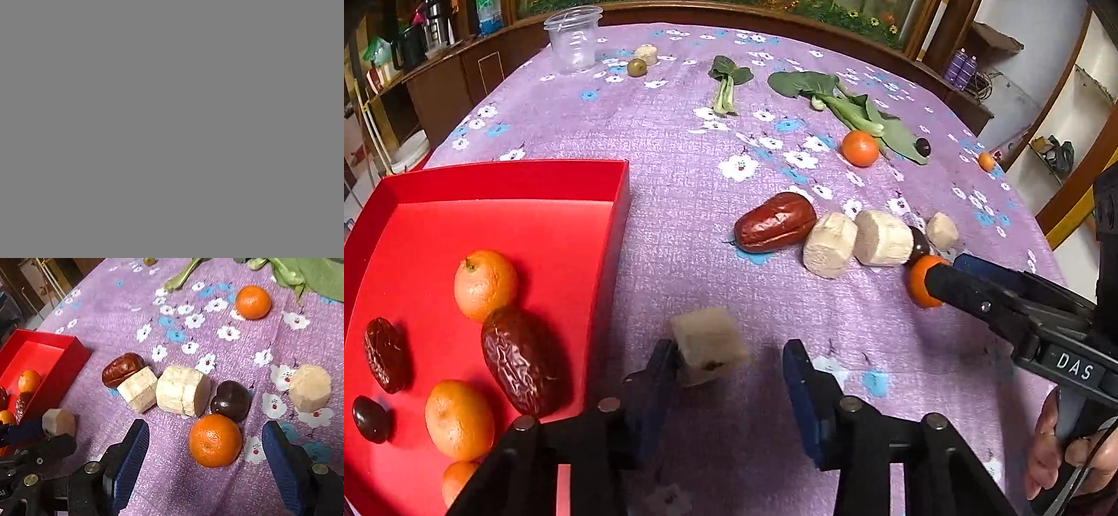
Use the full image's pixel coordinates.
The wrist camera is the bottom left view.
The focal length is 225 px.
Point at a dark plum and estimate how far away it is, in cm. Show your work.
Pixel: (230, 400)
Endpoints: (215, 394), (250, 408)
Apparent size = √((250 − 215)² + (408 − 394)²) = 38 px
Real size ≈ 2.5 cm
Depth = focal length × real size / apparent size = 225 × 2.5 / 38 = 14.8 cm
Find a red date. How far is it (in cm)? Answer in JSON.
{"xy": [121, 366], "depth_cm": 18.6}
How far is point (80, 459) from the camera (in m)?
0.165
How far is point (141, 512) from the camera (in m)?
0.125
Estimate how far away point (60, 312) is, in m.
0.380
